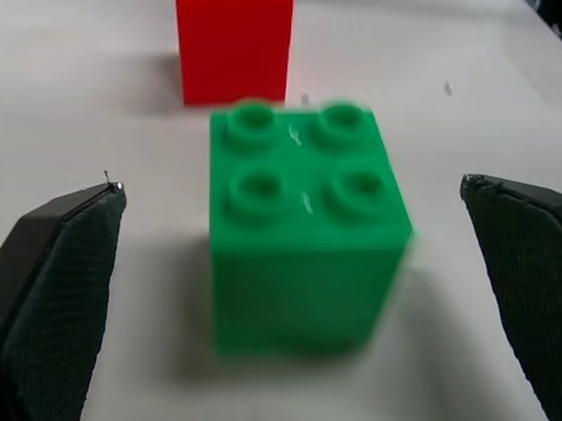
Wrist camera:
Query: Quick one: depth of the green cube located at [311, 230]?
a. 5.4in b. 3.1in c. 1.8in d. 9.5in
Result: b.
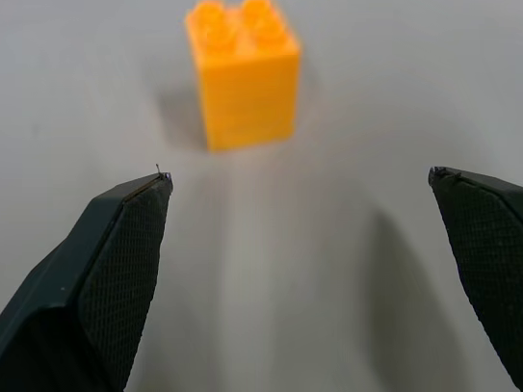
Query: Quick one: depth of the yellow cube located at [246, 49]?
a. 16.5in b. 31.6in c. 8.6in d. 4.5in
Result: d.
